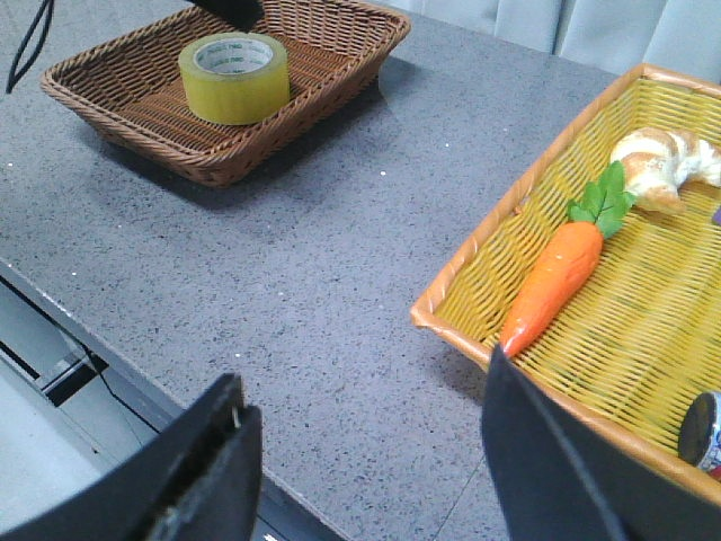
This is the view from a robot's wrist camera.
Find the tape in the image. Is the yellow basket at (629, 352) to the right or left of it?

right

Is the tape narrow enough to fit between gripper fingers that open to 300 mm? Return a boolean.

True

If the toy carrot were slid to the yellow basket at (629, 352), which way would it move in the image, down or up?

down

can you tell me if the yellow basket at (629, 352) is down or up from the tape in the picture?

down

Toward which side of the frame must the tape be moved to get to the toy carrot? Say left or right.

right

